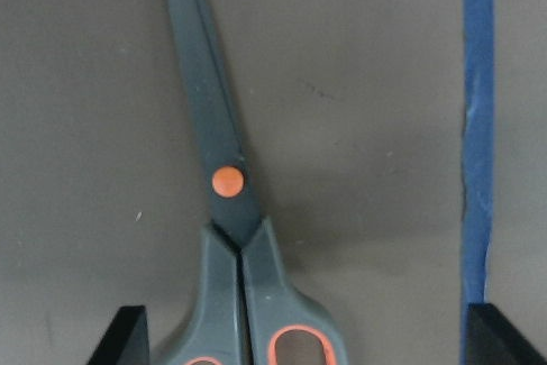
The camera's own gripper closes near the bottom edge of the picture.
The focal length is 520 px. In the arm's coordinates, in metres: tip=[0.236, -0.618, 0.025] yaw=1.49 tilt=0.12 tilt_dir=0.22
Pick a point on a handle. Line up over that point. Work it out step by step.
Handle: at (277, 310)
Where the gripper would land: (297, 327)
Gap right in the image ≈ -0.007 m
Gap up in the image ≈ 0.006 m
Image right, in the arm's axes = (cos(yaw), sin(yaw)) = (cos(1.49), sin(1.49)) = (0.081, 0.997)
Image up, in the arm's axes = (-sin(yaw), cos(yaw)) = (-0.997, 0.081)
Move = gap right × image right + gap up × image up = -0.007 × (0.081, 0.997) + 0.006 × (-0.997, 0.081) = (-0.007, -0.006) m
Goal = tip + move = (0.236, -0.618) + (-0.007, -0.006) = (0.229, -0.624) m
Length of the move = √((-0.007)² + (-0.006)²) = 0.009 m
Lined up to begin with (within 0.02 m)? 0.009 < 0.02, so yes
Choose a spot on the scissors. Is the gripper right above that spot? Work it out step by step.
Scissors: at (243, 274)
Where the gripper would land: (297, 327)
Gap right in the image ≈ -0.018 m
Gap up in the image ≈ 0.019 m
Image right, in the arm's axes = (cos(yaw), sin(yaw)) = (cos(1.49), sin(1.49)) = (0.081, 0.997)
Image up, in the arm's axes = (-sin(yaw), cos(yaw)) = (-0.997, 0.081)
Move = gap right × image right + gap up × image up = -0.018 × (0.081, 0.997) + 0.019 × (-0.997, 0.081) = (-0.020, -0.016) m
Goal = tip + move = (0.236, -0.618) + (-0.020, -0.016) = (0.216, -0.634) m
Length of the move = √((-0.020)² + (-0.016)²) = 0.026 m
Lined up (within 0.02 m)? 0.026 ≥ 0.02, so no
